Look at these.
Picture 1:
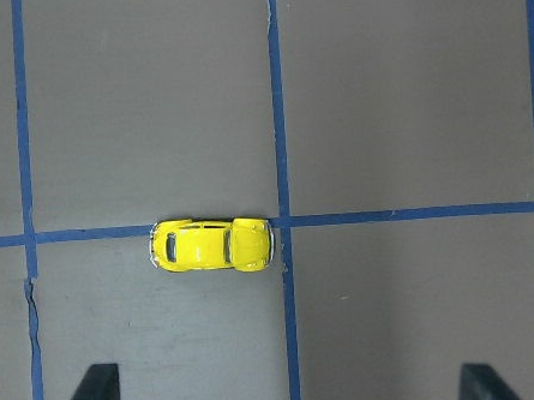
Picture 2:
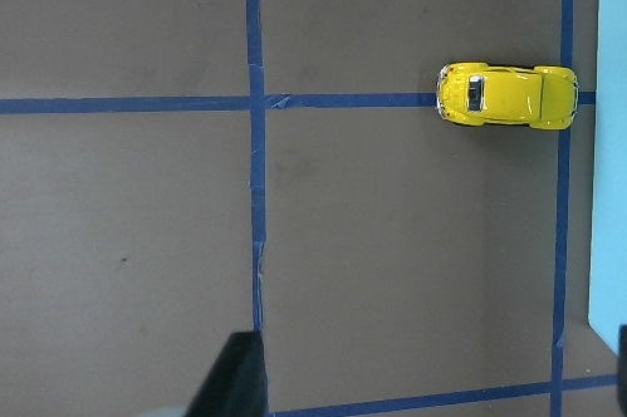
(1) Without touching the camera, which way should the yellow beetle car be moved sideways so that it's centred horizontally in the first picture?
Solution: right
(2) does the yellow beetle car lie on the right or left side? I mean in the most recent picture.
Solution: right
